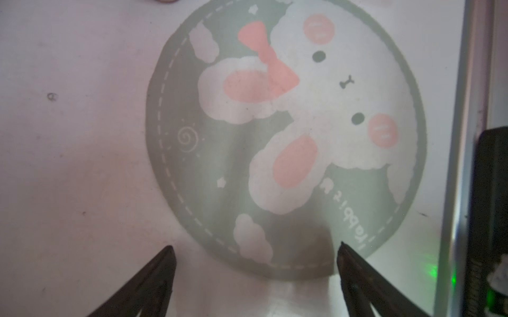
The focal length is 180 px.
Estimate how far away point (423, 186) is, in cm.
11.2
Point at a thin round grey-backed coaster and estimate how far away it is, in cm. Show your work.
Pixel: (286, 134)
Endpoints: (146, 139), (426, 139)
Size in the image = 426 − 146 = 280 px
Real size ≈ 17.3 cm
Distance = focal length × real size / size in the image = 180 × 17.3 / 280 = 11.1 cm
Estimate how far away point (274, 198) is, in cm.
10.3
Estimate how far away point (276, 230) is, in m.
0.10
